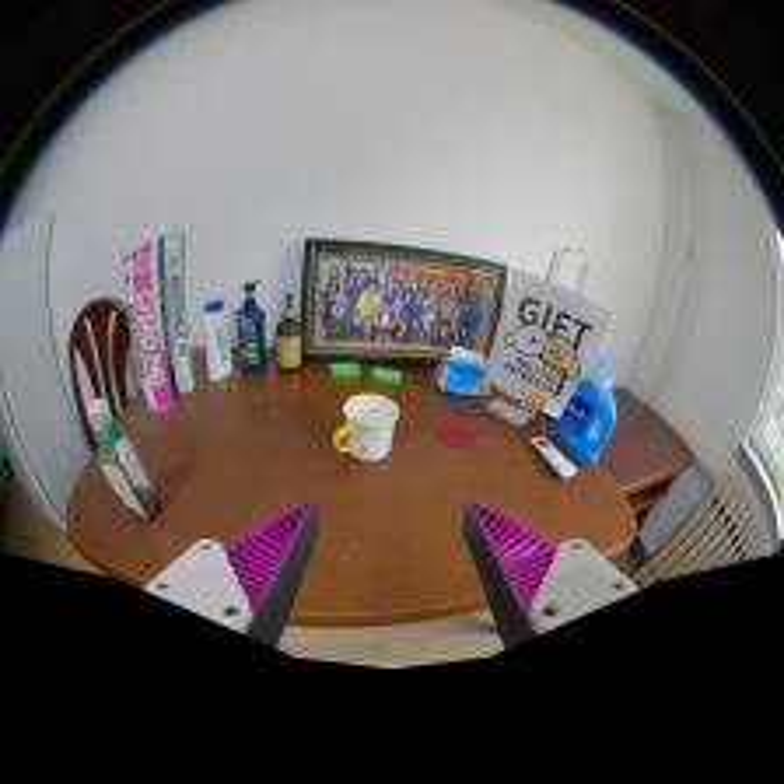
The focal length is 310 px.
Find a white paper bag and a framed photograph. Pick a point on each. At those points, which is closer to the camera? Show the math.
White paper bag: at (551, 330), depth ~ 70.0 cm
Framed photograph: at (400, 299), depth ~ 83.8 cm
Depths: 70.0 < 83.8
Closer: white paper bag
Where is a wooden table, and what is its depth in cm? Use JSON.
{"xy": [351, 509], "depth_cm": 44.8}
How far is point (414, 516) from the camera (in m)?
0.452
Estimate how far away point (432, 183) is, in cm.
72.6
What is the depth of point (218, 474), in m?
0.450
